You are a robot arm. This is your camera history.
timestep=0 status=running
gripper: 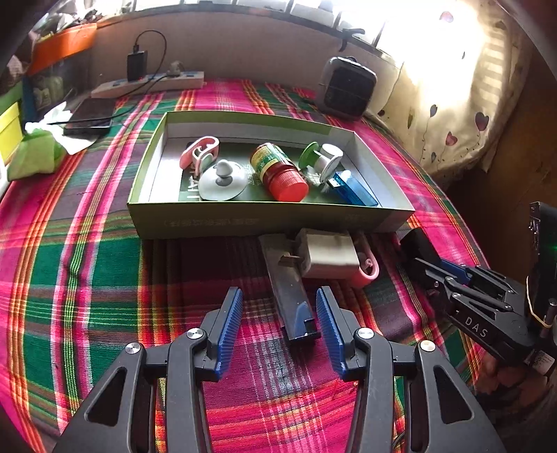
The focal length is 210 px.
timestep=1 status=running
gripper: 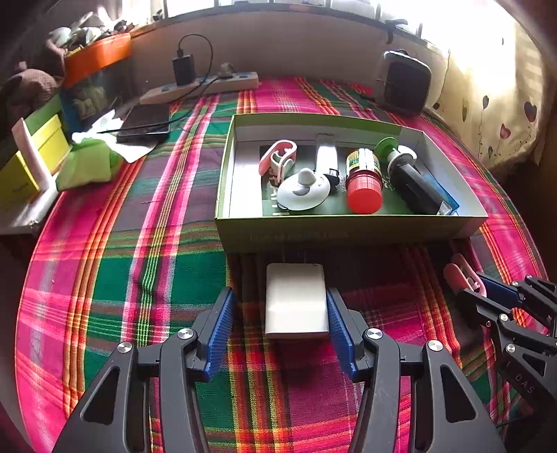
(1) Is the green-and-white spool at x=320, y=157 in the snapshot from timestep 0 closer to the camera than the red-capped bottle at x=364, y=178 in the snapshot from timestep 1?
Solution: no
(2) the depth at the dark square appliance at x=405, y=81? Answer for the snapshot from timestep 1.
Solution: 11.0 inches
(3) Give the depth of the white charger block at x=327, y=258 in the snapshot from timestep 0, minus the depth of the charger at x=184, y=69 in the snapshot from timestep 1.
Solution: -6.7 inches
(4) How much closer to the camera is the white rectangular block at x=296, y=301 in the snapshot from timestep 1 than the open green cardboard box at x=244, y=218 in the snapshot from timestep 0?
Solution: 1.2 inches
